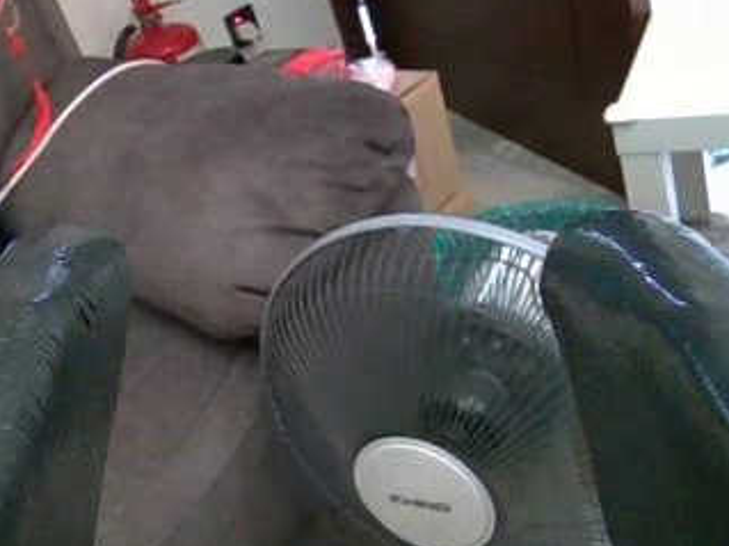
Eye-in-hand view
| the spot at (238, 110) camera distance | 0.876 m. |
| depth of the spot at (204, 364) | 0.820 m. |
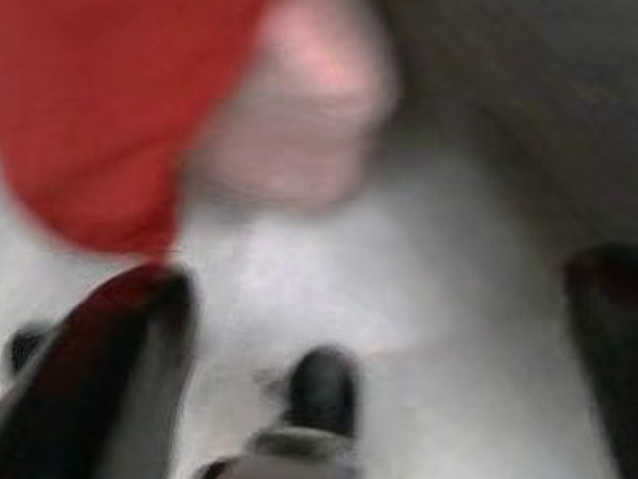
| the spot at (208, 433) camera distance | 0.647 m. |
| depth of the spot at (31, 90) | 0.276 m. |
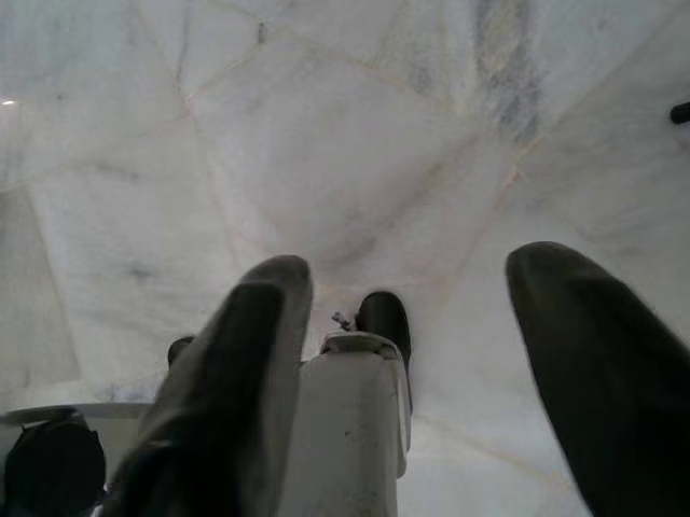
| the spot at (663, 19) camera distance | 0.563 m. |
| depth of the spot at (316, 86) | 0.633 m. |
